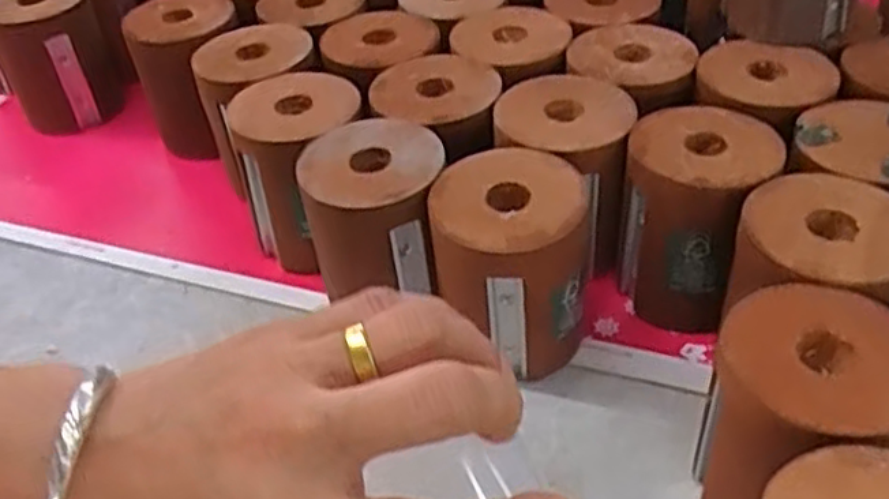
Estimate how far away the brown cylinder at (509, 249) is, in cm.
45.3
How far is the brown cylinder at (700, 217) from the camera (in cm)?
47.6
